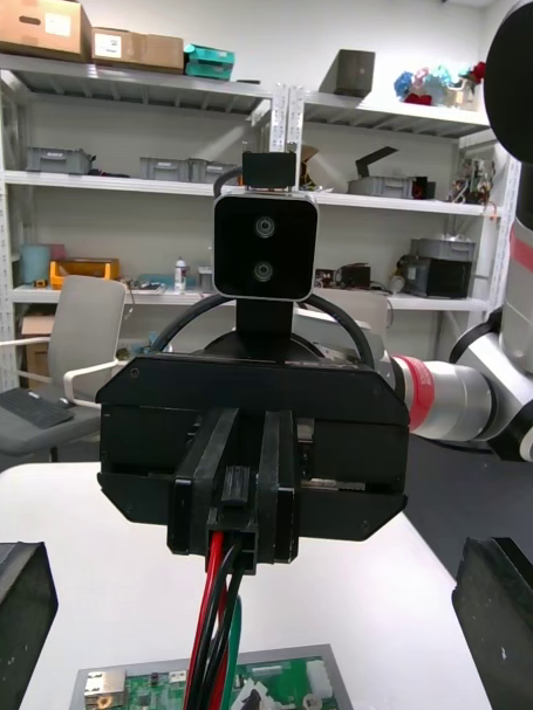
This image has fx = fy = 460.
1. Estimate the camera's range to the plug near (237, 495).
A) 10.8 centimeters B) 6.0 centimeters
A) 10.8 centimeters
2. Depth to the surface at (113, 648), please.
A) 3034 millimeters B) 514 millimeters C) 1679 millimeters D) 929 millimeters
B) 514 millimeters
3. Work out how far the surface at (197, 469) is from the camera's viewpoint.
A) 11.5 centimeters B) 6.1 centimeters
A) 11.5 centimeters
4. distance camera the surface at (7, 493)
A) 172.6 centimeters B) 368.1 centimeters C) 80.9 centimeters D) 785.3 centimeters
C) 80.9 centimeters
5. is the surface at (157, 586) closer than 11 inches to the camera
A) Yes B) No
B) No
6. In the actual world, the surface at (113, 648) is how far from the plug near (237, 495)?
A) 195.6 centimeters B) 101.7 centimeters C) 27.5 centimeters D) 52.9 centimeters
D) 52.9 centimeters
